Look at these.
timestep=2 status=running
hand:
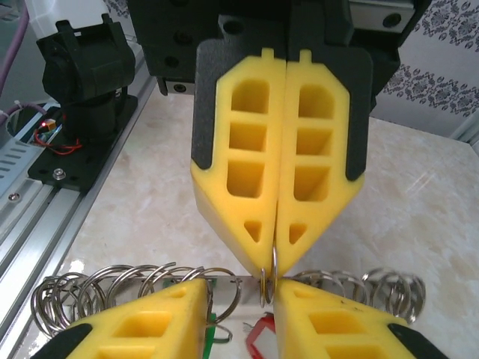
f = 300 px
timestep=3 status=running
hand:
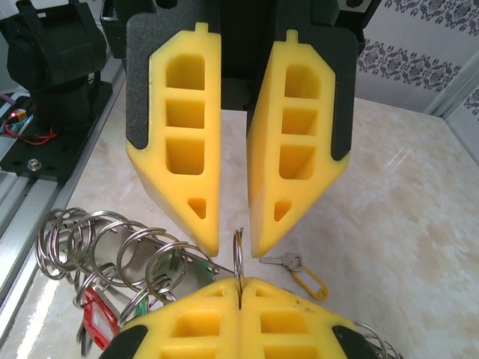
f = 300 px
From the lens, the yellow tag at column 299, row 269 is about 0.339 metres away.
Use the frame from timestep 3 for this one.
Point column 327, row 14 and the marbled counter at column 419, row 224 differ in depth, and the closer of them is point column 327, row 14.
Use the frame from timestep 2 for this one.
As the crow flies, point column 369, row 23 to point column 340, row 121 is 0.050 metres.
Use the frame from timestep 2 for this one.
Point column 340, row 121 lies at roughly 0.086 metres from the camera.
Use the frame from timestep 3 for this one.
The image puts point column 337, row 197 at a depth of 0.436 metres.
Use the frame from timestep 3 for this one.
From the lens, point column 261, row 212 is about 0.088 metres away.
